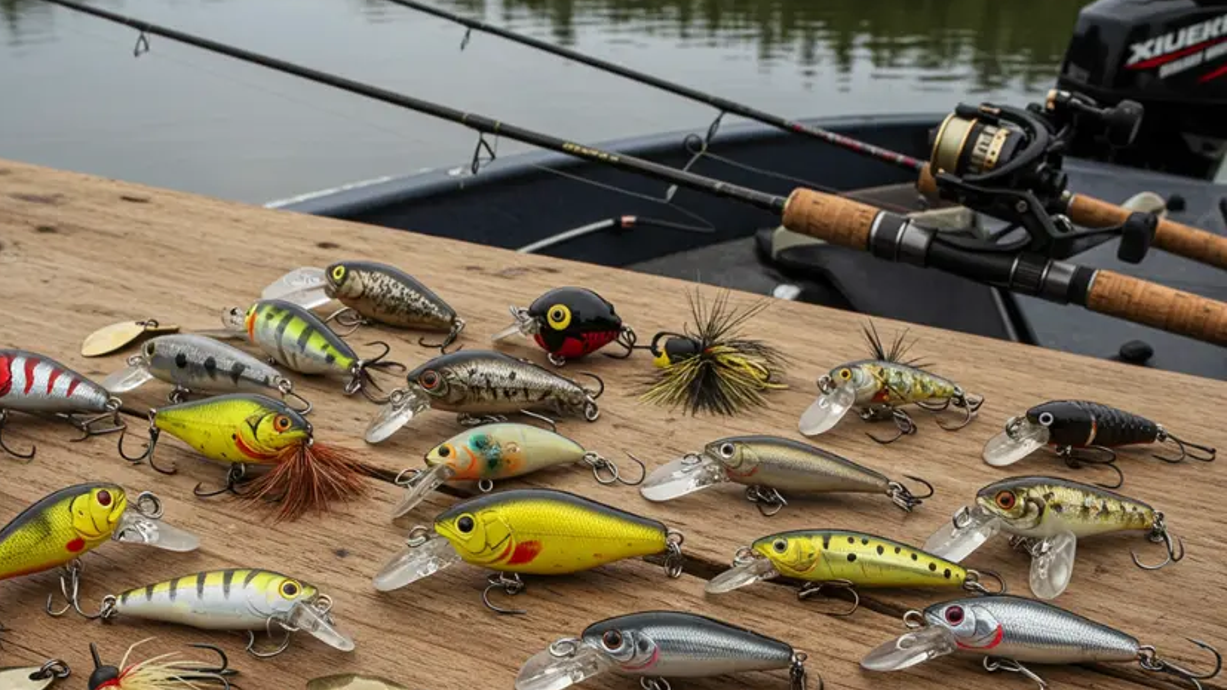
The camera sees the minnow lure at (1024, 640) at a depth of 48.3 centimeters.
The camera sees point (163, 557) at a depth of 53.2 centimeters.
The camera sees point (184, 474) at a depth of 58.4 centimeters.
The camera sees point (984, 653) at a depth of 48.7 centimeters.
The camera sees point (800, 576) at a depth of 51.9 centimeters.
